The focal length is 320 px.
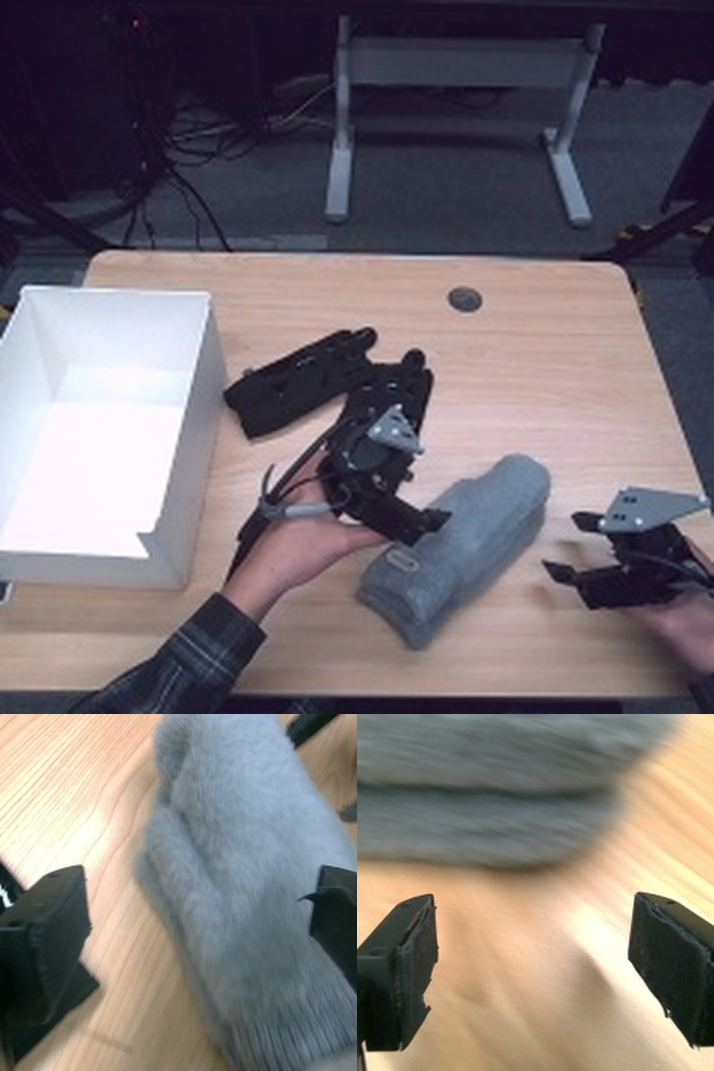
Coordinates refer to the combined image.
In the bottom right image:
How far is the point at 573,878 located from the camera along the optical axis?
139 mm

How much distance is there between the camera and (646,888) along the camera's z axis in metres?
0.141

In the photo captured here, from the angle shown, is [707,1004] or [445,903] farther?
[445,903]

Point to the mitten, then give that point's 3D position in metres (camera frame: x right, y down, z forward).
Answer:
[417,781], at (-0.041, -0.038, 0.108)

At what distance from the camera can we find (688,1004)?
0.246ft

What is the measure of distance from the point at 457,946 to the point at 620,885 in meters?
0.072

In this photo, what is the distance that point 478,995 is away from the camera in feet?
0.377

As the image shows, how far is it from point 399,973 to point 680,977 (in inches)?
2.47

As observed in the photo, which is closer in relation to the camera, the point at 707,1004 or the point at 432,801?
the point at 707,1004

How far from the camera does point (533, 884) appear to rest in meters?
0.136

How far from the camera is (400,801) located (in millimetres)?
119

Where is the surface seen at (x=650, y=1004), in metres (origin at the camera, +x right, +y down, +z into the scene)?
(0.041, 0.041, 0.121)

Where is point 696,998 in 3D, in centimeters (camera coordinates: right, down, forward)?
(3.4, 2.3, 7.2)

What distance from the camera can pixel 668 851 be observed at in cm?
15.0

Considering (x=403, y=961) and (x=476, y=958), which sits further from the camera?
(x=476, y=958)

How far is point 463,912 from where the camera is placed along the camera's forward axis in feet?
0.419

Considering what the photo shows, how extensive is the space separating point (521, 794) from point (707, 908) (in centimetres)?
8.9

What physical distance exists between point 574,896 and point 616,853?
0.029 metres
